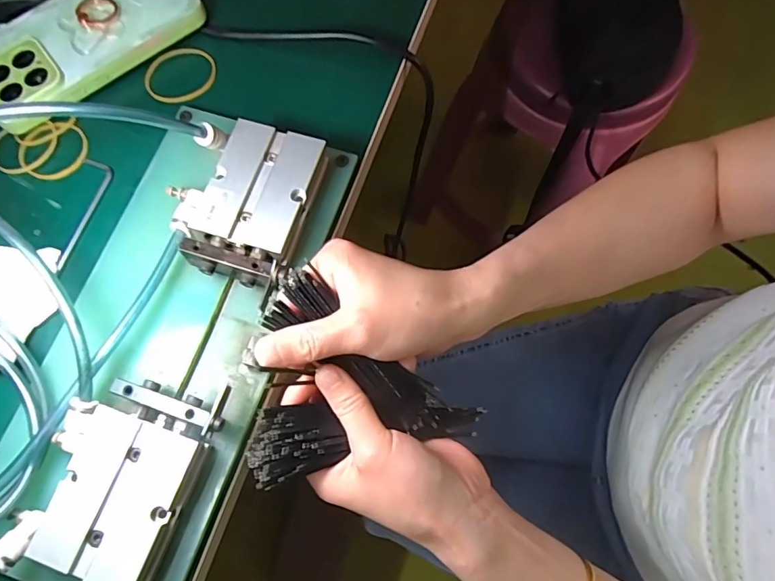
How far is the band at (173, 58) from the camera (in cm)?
32.5
